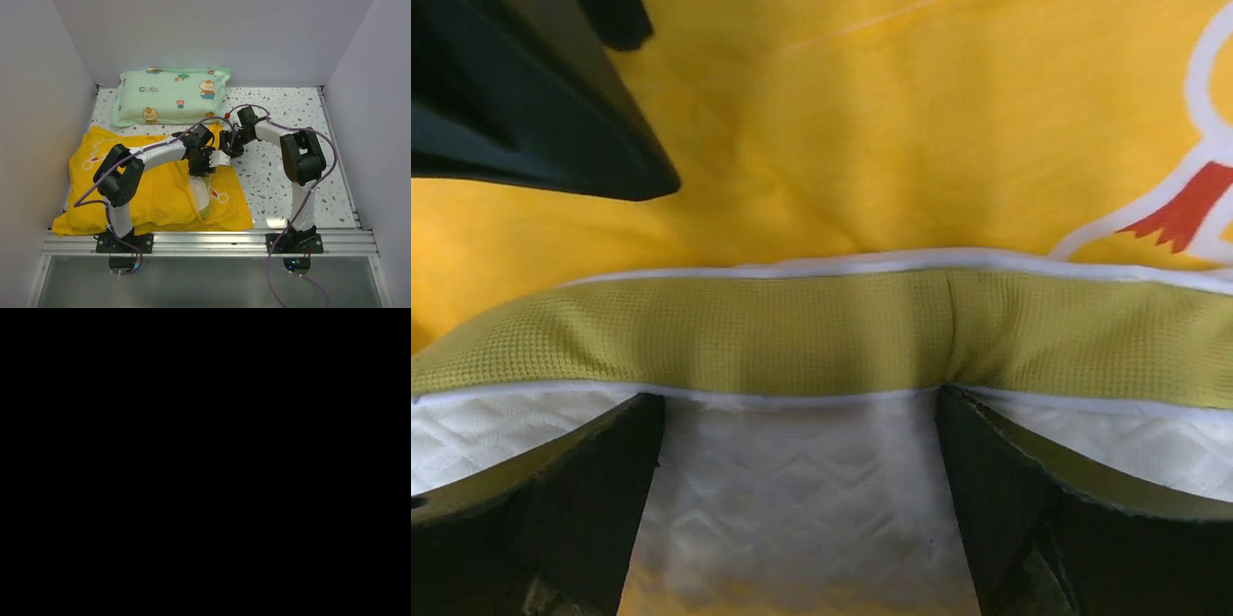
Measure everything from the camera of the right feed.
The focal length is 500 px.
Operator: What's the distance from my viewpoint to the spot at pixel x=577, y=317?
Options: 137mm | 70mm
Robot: 137mm
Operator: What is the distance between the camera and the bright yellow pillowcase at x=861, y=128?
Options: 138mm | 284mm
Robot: 138mm
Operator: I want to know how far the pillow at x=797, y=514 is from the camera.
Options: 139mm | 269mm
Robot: 139mm
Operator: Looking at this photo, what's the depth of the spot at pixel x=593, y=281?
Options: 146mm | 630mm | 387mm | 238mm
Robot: 146mm
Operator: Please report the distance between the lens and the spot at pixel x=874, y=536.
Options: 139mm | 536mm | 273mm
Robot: 139mm
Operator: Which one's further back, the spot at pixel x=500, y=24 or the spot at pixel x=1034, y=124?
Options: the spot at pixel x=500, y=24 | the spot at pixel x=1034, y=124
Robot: the spot at pixel x=1034, y=124
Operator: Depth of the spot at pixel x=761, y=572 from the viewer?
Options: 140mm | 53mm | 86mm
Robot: 140mm
